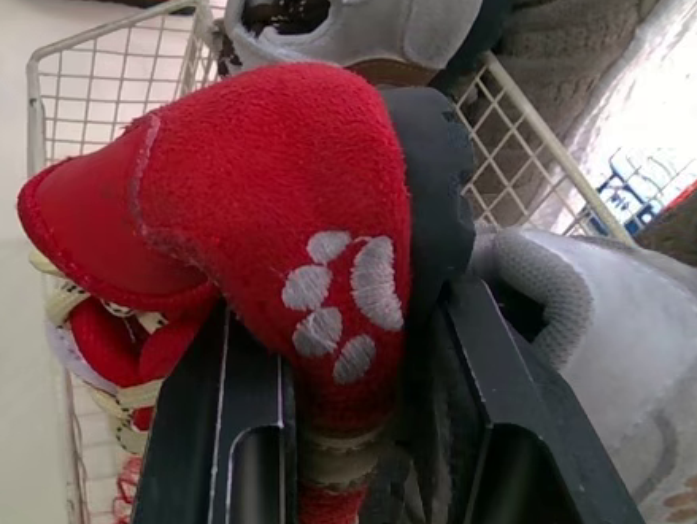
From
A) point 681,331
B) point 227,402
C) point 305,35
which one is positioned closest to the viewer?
point 227,402

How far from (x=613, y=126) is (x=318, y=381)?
203 mm

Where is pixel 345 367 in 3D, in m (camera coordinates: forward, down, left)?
(0.070, 0.012, 0.001)

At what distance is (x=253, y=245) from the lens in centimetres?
6.4

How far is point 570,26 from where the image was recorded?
0.189m

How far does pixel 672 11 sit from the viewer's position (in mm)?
192

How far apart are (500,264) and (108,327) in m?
0.075

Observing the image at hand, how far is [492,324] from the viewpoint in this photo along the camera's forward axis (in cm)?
7.4

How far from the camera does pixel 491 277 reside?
99mm

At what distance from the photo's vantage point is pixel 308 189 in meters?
0.065

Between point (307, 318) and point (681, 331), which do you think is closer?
point (307, 318)

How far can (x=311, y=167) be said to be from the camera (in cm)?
6.5

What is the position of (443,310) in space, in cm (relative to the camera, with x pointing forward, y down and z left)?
(7.6, 0.6, -1.1)

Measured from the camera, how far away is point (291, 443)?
6.1 cm

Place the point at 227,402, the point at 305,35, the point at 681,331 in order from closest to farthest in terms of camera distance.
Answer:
the point at 227,402
the point at 681,331
the point at 305,35

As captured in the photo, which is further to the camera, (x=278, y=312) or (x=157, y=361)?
(x=157, y=361)

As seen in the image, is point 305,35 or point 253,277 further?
point 305,35

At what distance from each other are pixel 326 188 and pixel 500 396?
0.028 metres

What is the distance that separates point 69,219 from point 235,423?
0.038 metres

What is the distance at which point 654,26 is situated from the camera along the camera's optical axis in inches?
7.65

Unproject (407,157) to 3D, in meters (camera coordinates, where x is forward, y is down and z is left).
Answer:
(0.077, -0.013, -0.007)

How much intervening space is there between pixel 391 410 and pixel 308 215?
2.9cm
